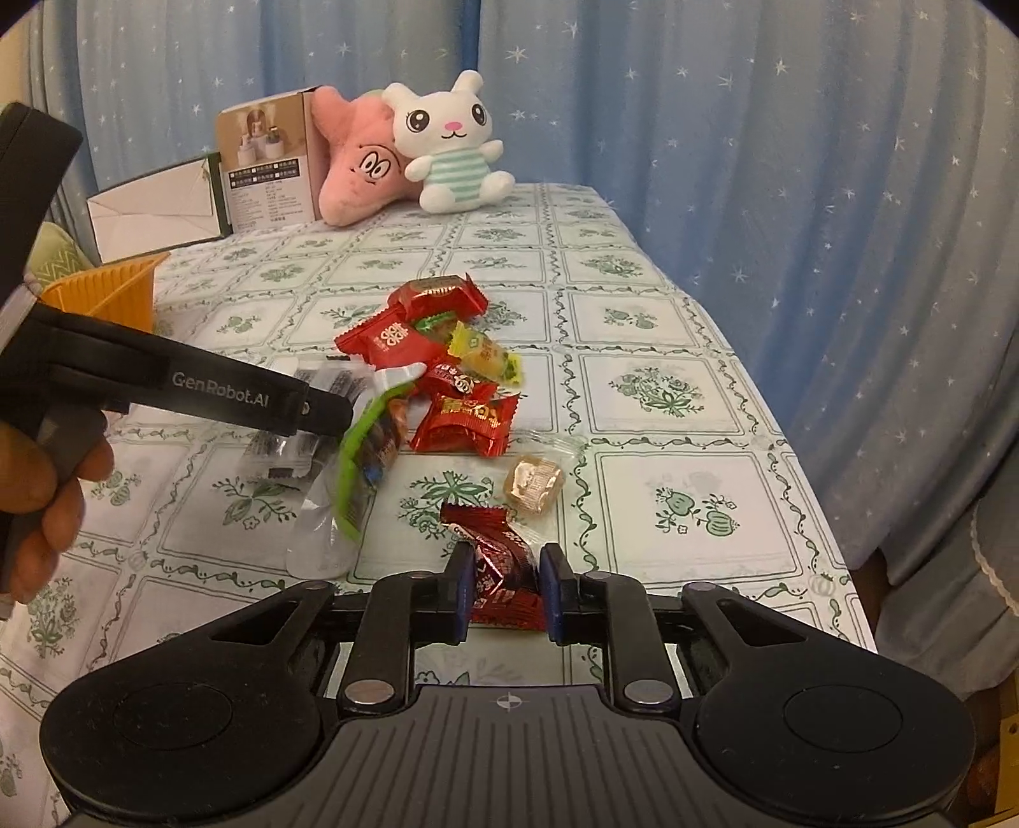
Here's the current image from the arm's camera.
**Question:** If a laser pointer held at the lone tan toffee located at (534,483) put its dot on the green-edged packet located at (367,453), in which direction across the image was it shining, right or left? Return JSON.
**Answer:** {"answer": "left"}

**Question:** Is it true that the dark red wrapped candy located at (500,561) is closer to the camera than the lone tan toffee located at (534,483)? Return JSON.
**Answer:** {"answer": "yes"}

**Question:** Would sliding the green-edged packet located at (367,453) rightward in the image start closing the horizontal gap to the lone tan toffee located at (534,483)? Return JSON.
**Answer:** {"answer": "yes"}

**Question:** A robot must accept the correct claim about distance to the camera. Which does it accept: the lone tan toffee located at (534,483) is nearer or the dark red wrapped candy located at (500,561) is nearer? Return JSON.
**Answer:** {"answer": "the dark red wrapped candy is nearer"}

